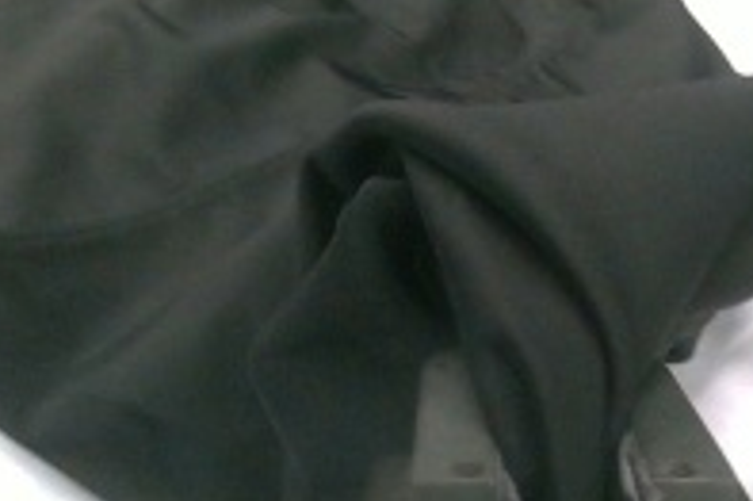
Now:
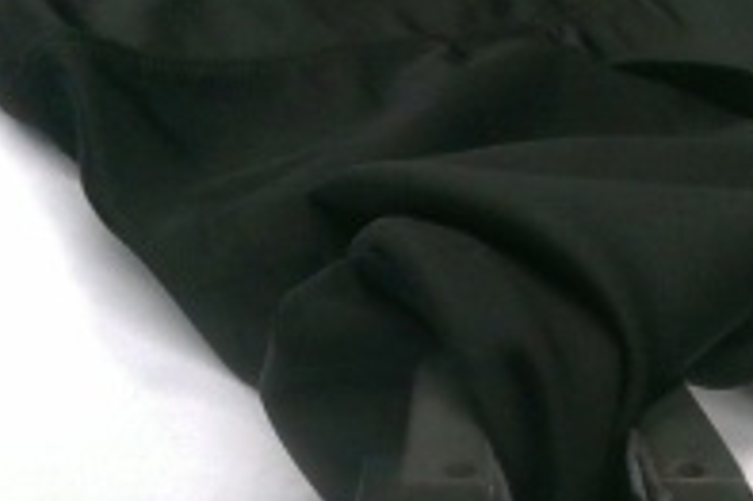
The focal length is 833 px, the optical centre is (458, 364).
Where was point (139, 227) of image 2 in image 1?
[14, 413]
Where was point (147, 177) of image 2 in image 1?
[21, 359]
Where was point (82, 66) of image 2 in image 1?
out of view
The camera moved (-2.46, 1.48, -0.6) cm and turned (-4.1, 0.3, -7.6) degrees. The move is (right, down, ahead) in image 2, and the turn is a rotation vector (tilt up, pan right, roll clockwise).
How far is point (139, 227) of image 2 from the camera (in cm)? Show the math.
In image 1: (14, 413)
Lens distortion: small
Corrected for the turn = (14, 413) rotated by (4.1, -0.3, 7.6) degrees = (9, 294)
Shift in x = 9 − 139 = -130 px
Pixels from centre = 9 − 458 = -449 px
Depth = (focal length × move right − pixels from centre × move ahead) / shift = (833 × (-2.46) − (-449) × (-0.6)) / (-130) = (-2049.18 − 269.4) / (-130) = -2318.58 / (-130) = 17.8 cm
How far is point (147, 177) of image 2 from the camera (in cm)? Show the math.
In image 1: (21, 359)
Lens distortion: small
Corrected for the turn = (21, 359) rotated by (4.1, -0.3, 7.6) degrees = (22, 241)
Shift in x = 22 − 147 = -125 px
Pixels from centre = 22 − 458 = -436 px
Depth = (focal length × move right − pixels from centre × move ahead) / shift = (833 × (-2.46) − (-436) × (-0.6)) / (-125) = (-2049.18 − 261.6) / (-125) = -2310.78 / (-125) = 18.5 cm
